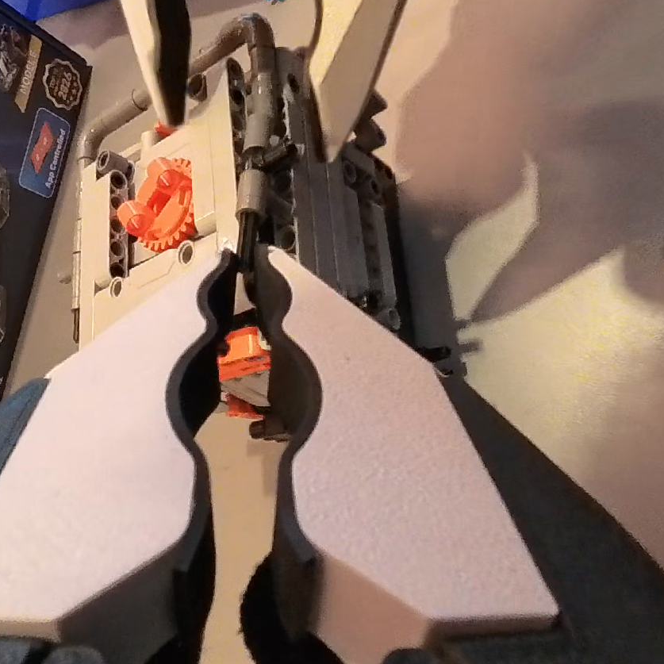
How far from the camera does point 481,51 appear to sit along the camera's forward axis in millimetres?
261

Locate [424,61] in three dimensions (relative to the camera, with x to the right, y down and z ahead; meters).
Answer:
(0.036, -0.114, 0.274)

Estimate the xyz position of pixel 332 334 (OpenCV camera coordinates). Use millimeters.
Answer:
(-1, 0, 105)

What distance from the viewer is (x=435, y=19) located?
0.276 m

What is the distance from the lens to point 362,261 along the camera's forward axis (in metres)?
0.196

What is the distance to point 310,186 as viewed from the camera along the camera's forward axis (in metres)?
0.173

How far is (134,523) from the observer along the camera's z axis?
7.1 cm

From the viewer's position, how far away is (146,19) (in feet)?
0.500

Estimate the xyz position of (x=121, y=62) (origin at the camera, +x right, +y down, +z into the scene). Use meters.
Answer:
(-0.139, -0.176, 0.396)

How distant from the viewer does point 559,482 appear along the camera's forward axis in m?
0.083

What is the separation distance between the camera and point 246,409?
0.666 ft

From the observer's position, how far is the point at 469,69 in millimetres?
262
